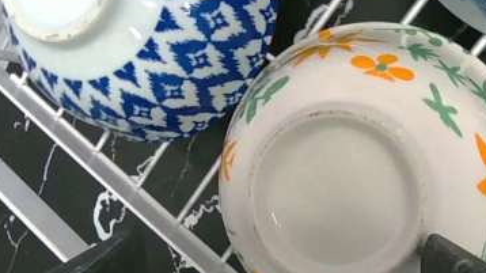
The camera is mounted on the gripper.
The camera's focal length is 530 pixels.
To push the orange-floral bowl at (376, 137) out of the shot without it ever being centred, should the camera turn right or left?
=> left
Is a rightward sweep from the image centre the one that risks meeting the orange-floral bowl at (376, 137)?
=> yes
